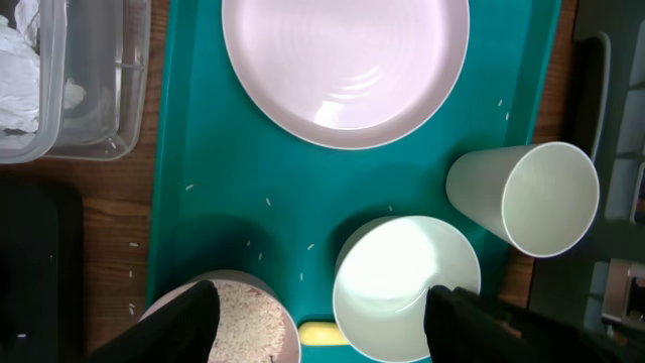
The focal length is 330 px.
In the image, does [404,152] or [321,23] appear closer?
[321,23]

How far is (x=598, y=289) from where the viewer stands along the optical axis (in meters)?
0.266

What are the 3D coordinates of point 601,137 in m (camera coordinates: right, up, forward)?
(0.231, 0.037, 0.269)

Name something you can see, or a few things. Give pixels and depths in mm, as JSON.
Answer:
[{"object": "plate", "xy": [346, 66], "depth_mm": 260}, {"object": "small white bowl", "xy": [404, 287], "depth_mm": 291}, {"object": "white napkin", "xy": [20, 61], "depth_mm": 206}, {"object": "pink bowl", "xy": [247, 323], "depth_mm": 263}]

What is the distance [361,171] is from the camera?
0.277 m

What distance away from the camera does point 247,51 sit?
241mm

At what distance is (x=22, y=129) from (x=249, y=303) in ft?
0.656

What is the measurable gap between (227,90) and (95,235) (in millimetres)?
153

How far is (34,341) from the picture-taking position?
251mm

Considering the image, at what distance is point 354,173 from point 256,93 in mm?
102

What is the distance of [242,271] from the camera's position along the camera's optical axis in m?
0.269

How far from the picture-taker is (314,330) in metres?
0.282

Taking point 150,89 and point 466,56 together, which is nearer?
point 150,89

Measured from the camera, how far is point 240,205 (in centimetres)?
26.5

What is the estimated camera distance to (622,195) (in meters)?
0.254

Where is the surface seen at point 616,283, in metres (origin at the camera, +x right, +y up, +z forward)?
(0.230, -0.079, 0.254)

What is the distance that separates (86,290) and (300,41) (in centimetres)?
25.9

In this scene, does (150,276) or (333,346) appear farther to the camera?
(333,346)
